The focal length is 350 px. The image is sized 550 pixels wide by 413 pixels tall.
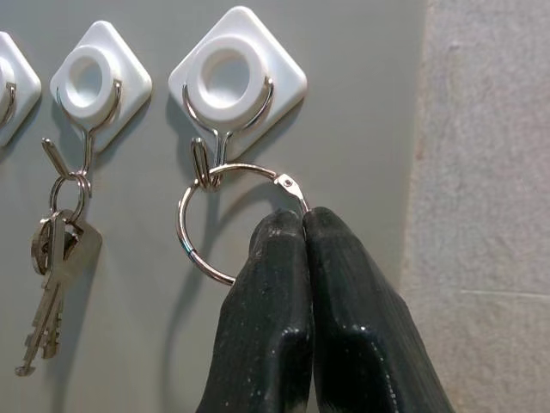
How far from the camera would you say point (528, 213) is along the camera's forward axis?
0.310 ft

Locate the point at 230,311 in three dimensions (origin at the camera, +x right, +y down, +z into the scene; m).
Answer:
(-0.008, 0.020, 0.063)

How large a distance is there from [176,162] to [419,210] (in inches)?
3.27

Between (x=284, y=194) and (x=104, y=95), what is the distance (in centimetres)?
8.0

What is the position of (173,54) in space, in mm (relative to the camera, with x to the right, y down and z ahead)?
(-37, -54, 126)

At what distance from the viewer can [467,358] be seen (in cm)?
9.9

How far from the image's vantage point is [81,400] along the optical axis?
0.140 metres

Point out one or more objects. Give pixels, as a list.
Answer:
- key ring (225, 219)

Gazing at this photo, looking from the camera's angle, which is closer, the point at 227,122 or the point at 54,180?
the point at 227,122

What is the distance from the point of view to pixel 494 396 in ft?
0.318

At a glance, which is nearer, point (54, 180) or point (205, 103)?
point (205, 103)

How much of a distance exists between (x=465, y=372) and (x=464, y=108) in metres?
0.075

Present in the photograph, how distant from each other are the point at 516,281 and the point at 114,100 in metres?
0.145

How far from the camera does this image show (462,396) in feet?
0.325

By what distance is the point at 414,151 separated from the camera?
0.330ft

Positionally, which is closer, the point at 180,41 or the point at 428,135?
the point at 428,135

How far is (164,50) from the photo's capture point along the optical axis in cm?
12.7

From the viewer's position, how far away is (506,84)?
0.095m
